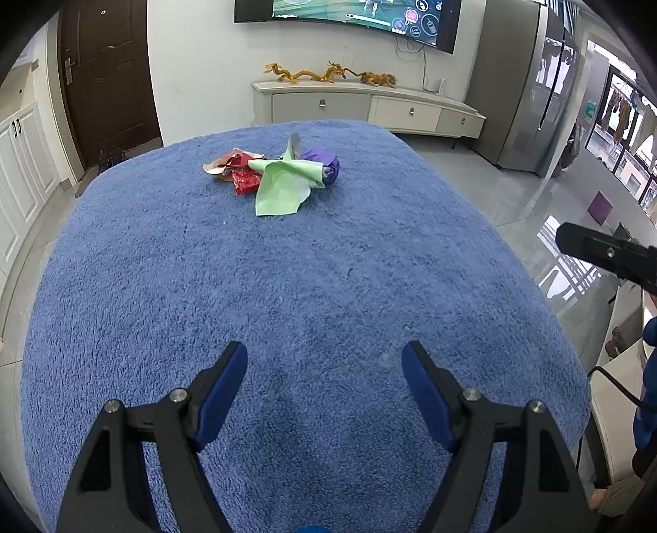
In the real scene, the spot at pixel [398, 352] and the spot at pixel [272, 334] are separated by 8.8 cm, point to point.
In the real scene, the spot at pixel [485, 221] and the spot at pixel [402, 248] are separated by 14.9 cm, point to point.
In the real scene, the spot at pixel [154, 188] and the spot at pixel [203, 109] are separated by 131.2 cm, point to point.
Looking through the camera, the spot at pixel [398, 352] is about 16.4 cm away.
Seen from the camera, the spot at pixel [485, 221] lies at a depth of 27.1 cm.
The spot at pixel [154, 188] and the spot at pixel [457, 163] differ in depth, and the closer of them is the spot at pixel [154, 188].
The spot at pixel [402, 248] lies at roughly 22.6 cm from the camera.
